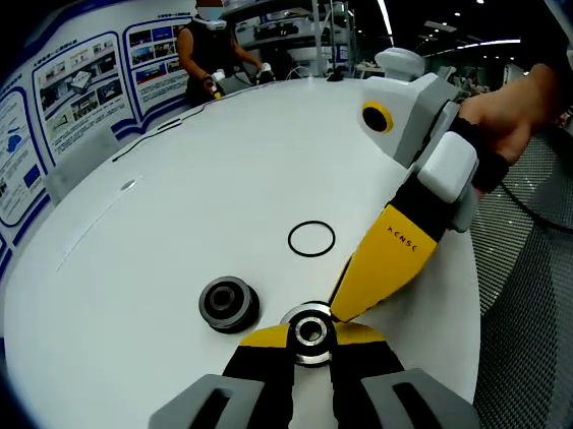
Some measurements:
Query: The spot at (455, 176) is it farther from camera than the spot at (402, 170)? Write 1 for yes and 0 for no.
Result: 0
Query: Say which is nearer to the lens: the spot at (172, 99) or the spot at (227, 307).
Result: Out of the spot at (172, 99) and the spot at (227, 307), closest to the camera is the spot at (227, 307).
Query: Looking at this photo, is the spot at (163, 329) farther from the camera than the spot at (350, 162)? Write 1 for yes and 0 for no.
Result: 0
